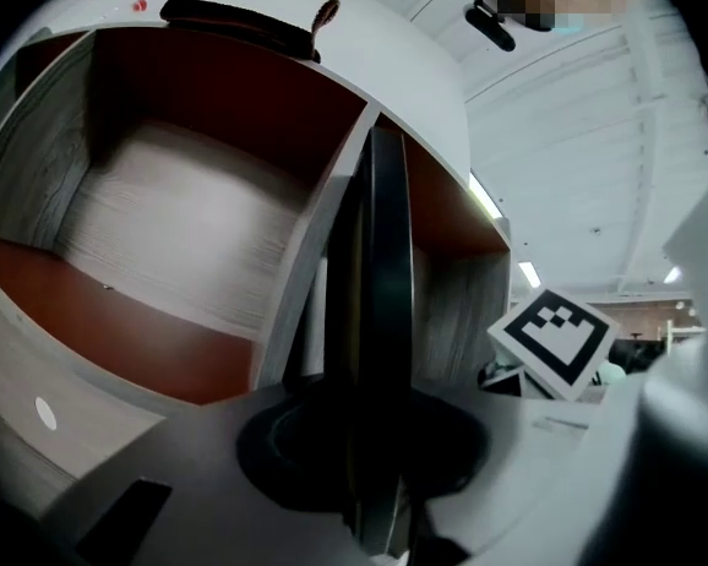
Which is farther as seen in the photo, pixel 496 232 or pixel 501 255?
pixel 501 255

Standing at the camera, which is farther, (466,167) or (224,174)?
(466,167)

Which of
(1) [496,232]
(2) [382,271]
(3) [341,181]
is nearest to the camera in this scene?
(2) [382,271]

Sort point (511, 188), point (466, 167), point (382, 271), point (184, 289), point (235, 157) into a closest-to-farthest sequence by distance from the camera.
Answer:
point (382, 271) → point (184, 289) → point (235, 157) → point (466, 167) → point (511, 188)

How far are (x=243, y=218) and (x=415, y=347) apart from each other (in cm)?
31.0

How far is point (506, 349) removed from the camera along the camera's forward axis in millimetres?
85

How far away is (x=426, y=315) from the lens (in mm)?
308

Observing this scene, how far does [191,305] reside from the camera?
0.157 metres

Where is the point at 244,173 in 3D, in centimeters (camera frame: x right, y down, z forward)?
(-13.2, -13.2, 18.4)

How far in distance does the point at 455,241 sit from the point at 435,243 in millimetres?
32

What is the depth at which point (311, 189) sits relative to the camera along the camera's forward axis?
223mm

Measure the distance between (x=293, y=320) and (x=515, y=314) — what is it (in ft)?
0.427

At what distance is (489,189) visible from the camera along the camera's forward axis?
1811 millimetres

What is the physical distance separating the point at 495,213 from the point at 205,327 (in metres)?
2.326

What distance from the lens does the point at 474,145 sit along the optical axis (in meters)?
1.388

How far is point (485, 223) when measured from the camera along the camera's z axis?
0.192 meters

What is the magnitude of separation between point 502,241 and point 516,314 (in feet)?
0.563

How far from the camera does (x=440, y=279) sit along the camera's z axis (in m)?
0.314

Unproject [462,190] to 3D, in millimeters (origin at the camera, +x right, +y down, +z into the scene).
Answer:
(110, -94, 160)

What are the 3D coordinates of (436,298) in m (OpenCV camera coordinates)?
(0.146, 0.027, 0.309)

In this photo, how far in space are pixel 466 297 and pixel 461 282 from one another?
1.10 inches

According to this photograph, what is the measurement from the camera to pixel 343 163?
0.093 m

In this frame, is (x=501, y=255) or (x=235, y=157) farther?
(x=501, y=255)
